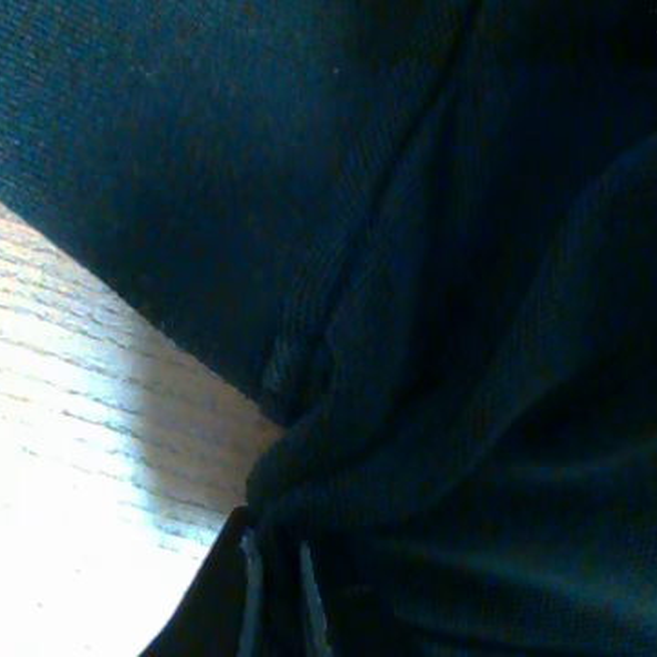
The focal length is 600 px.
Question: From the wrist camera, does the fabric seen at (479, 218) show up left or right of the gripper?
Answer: Right

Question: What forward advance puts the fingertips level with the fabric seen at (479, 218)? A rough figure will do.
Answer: 2 cm

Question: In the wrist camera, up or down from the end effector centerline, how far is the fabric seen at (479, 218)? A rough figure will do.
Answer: 5 cm up

